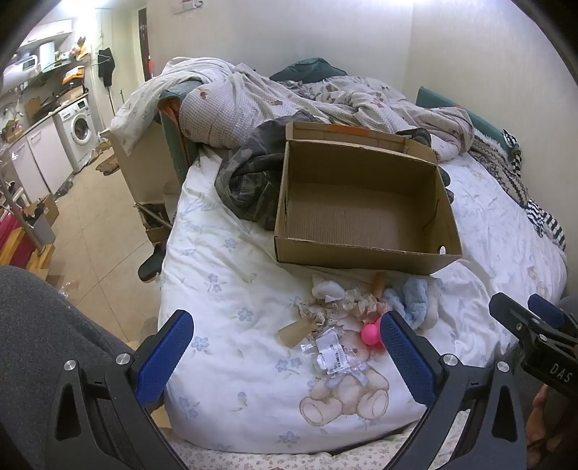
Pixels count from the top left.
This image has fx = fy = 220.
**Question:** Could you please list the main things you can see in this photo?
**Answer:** Bed, cardboard box, small soft items, bedding, washing machine, gripper

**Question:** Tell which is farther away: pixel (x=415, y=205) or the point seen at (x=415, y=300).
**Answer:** pixel (x=415, y=205)

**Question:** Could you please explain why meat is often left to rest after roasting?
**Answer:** Resting lets the juices settle back into the meat, so it stays moist when it is carved.

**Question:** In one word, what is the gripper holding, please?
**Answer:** Nothing

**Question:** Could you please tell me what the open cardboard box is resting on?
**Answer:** The open cardboard box is on the bed.

